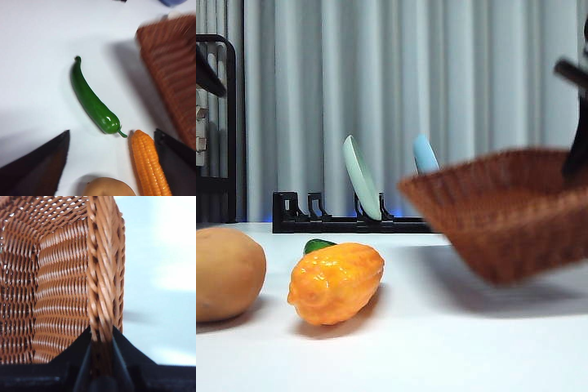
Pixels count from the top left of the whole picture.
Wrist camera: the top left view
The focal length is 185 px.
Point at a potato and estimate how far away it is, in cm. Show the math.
Position in the image: (107, 188)
Opposite edges: (85, 186), (129, 186)
Apparent size = 129 - 85 = 44 px
Real size: about 5.4 cm
Depth = focal length * real size / apparent size = 185 * 5.4 / 44 = 22.7 cm
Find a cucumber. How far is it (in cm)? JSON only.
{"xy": [93, 102], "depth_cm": 30.7}
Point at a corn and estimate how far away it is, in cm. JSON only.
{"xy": [150, 167], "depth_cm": 27.9}
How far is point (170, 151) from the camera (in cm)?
10.4
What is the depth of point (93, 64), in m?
0.387
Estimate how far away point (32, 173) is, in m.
0.081
